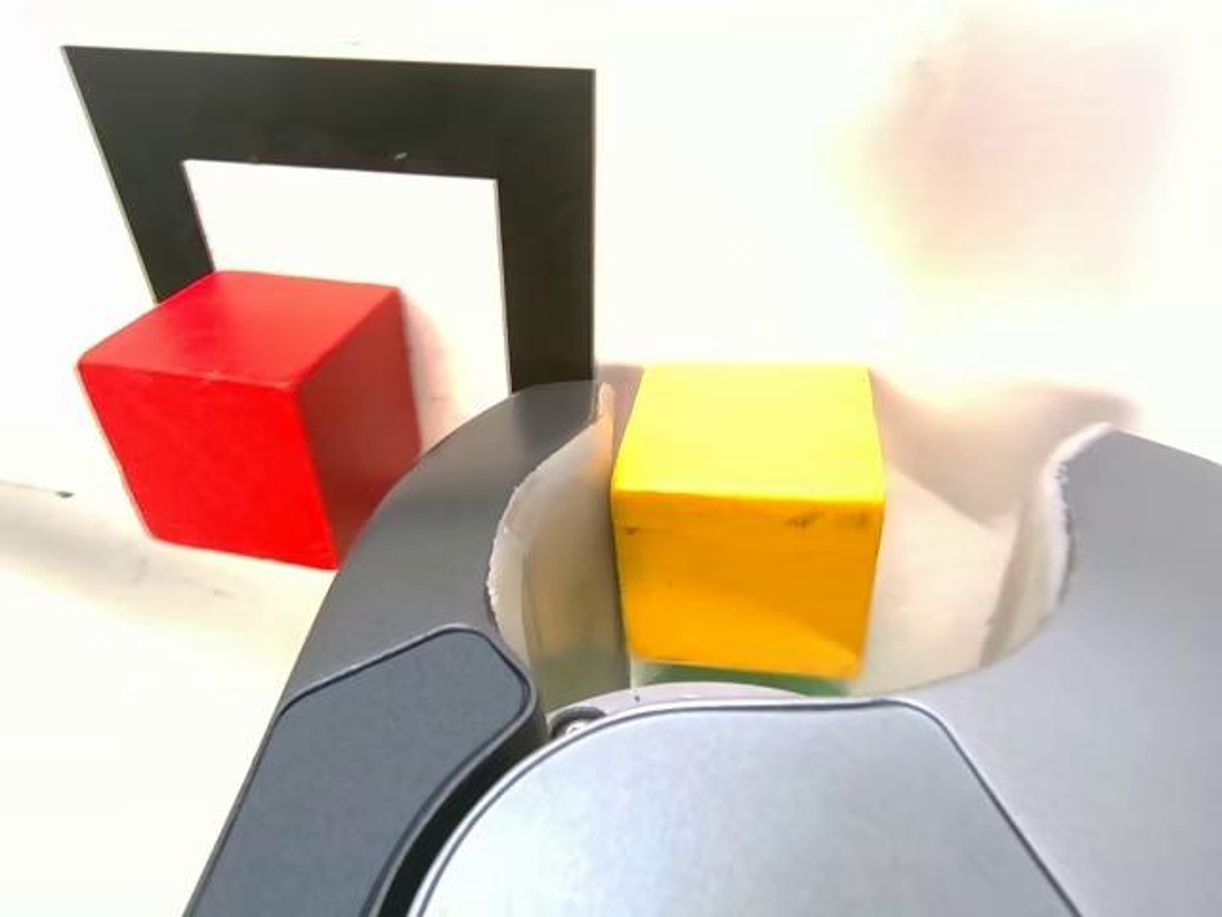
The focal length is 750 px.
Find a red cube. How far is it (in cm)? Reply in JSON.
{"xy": [256, 409], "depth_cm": 11.8}
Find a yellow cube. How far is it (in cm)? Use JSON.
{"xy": [749, 467], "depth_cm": 11.2}
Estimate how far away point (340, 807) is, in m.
0.06
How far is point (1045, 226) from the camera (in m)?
0.12
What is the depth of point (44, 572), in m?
0.23
